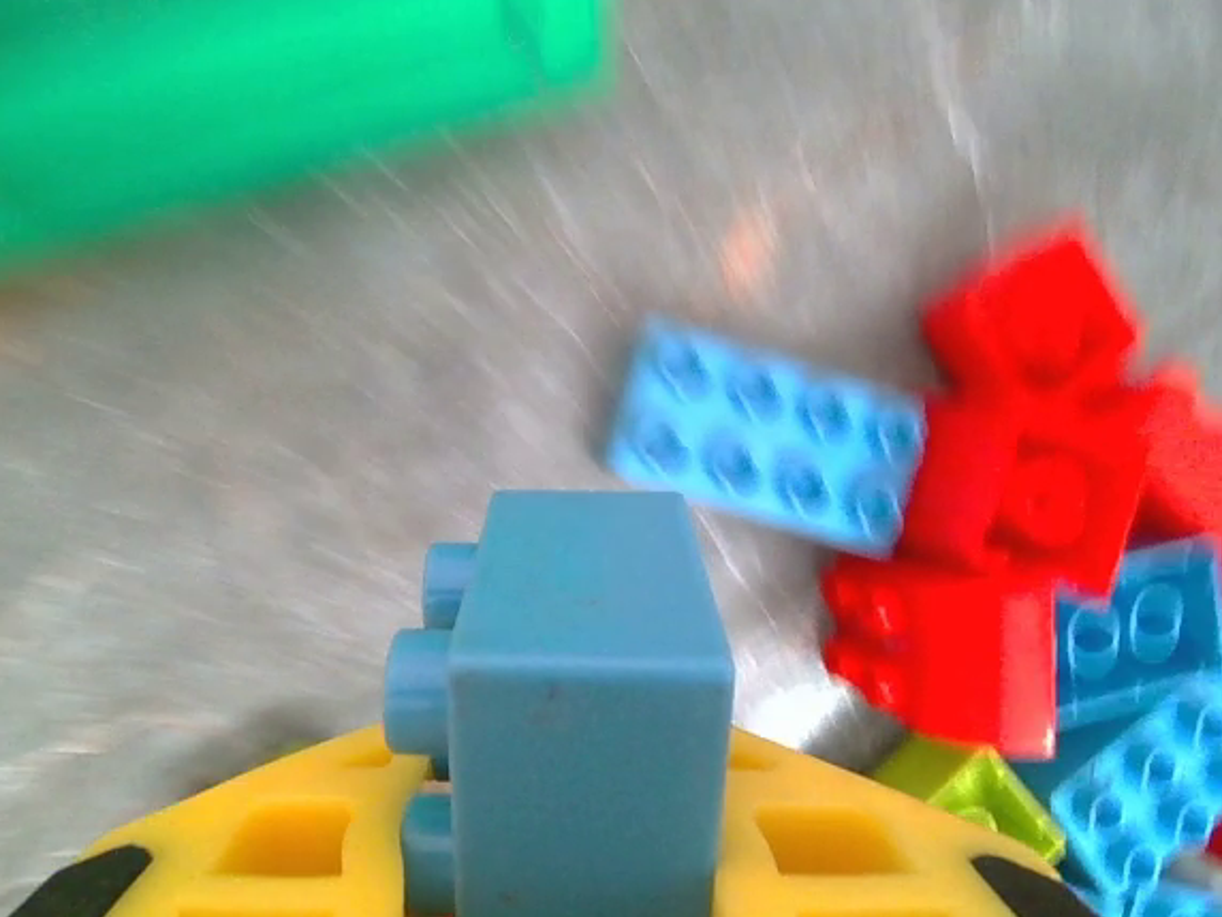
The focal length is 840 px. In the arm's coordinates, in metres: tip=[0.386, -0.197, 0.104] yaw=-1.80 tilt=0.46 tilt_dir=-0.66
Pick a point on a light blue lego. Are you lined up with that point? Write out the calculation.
Light blue lego: at (577, 725)
Going straight down, the gripper lands at: (555, 759)
Gap right in the image ≈ -0.005 m, after correcting for the viewing angle (in raw pixels, the point is right of the landing spot)
Gap up in the image ≈ 0.017 m
Image right, in the arm's axes = (cos(yaw), sin(yaw)) = (cos(-1.80), sin(-1.80)) = (-0.227, -0.974)
Image up, in the arm's axes = (-sin(yaw), cos(yaw)) = (0.974, -0.227)
Move = gap right · image right + gap up · image up = -0.005 · (-0.227, -0.974) + 0.017 · (0.974, -0.227) = (0.018, 0.001) m
Target = tip + move = (0.386, -0.197) + (0.018, 0.001) = (0.404, -0.196) m
Length of the move = √(0.018² + 0.001²) = 0.018 m
Lined up (within 0.02 m)? 0.018 < 0.02, so yes
